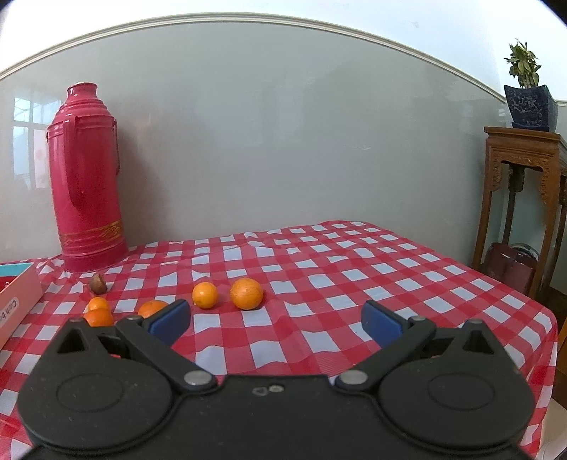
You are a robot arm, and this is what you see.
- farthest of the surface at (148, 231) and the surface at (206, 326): the surface at (148, 231)
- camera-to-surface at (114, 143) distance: 0.430 metres
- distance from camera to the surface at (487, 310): 0.247 metres
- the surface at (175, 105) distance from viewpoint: 0.504 metres
